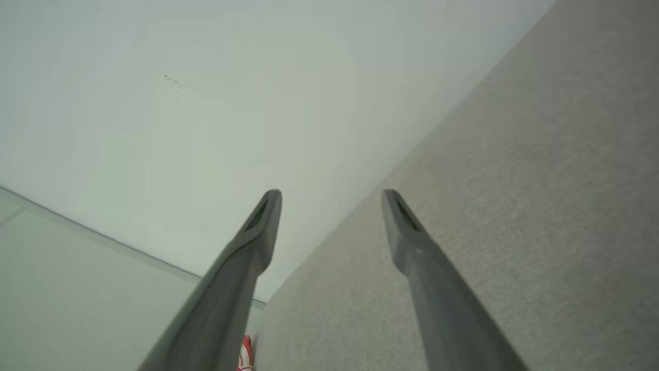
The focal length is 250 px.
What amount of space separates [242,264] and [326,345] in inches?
13.20

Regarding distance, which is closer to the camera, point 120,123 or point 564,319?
point 564,319

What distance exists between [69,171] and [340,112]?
2.971 ft

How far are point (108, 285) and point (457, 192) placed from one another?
3.817 feet

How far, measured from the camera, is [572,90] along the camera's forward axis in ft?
0.687

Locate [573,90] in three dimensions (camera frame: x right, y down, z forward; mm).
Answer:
(213, -80, 208)

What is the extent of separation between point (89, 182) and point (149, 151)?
303 mm

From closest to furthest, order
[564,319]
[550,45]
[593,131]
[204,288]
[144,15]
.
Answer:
[204,288] → [564,319] → [593,131] → [550,45] → [144,15]

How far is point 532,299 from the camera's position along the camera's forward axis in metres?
0.161

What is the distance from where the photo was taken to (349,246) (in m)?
0.441

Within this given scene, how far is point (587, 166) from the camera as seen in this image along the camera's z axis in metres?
0.169

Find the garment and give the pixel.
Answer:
(245, 355)

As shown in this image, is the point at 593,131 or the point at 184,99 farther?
the point at 184,99

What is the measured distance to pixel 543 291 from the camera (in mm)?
158

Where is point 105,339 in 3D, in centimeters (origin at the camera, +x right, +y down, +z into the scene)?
(-72.0, 51.0, 76.5)

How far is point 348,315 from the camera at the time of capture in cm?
33.2

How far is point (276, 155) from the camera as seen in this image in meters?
0.674

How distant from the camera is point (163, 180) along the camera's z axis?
2.515ft
